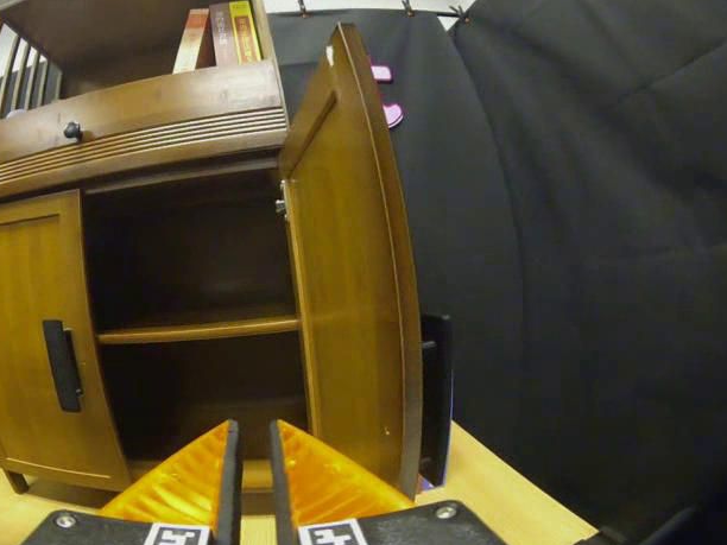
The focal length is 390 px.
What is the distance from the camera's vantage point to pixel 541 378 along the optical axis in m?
1.011

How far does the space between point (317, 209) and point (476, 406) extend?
3.159ft

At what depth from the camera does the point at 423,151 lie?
1.002 m

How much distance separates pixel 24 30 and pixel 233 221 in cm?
78.6

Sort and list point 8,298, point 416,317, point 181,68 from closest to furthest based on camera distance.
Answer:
point 416,317 < point 8,298 < point 181,68

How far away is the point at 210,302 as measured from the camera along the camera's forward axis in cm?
80.8

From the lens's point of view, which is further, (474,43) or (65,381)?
(474,43)

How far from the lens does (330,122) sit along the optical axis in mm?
233

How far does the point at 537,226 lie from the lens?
100.6 cm

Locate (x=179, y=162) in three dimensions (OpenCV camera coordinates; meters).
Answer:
(-0.226, -0.160, 0.420)

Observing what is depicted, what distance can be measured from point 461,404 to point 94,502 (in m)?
0.955

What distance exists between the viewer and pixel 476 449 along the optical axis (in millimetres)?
694

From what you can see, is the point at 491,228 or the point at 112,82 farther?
the point at 491,228

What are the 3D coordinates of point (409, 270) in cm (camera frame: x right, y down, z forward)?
(2.3, -0.1, 18.5)

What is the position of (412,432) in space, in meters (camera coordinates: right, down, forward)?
(0.033, 0.098, 0.193)

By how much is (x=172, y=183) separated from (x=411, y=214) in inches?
26.26

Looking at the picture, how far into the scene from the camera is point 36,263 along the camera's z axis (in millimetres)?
377

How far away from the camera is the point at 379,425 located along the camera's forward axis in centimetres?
22.3

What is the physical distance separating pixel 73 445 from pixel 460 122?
124.3 centimetres

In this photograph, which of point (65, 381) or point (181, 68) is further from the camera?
point (181, 68)

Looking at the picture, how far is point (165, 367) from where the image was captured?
80.6 cm

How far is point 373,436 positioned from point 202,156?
40.3 centimetres

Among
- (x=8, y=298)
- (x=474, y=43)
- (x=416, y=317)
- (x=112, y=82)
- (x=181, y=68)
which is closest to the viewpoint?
(x=416, y=317)
